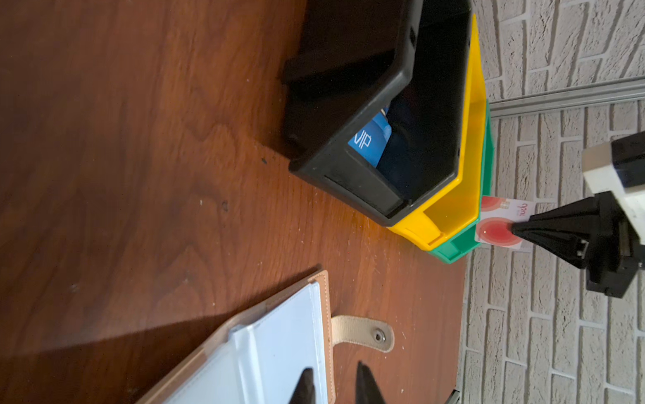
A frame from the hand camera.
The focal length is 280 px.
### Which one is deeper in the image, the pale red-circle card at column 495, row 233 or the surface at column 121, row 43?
The pale red-circle card at column 495, row 233 is deeper.

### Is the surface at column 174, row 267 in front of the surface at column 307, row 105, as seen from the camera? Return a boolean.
True

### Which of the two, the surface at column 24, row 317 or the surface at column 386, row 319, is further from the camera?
The surface at column 386, row 319 is deeper.

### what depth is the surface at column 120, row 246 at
Close to 10.8 cm.

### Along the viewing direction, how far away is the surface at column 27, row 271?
Close to 8.9 cm.

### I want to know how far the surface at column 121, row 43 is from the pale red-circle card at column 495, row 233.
41.1 cm or so.

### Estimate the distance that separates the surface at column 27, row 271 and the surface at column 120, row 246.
Estimated: 2.4 cm.

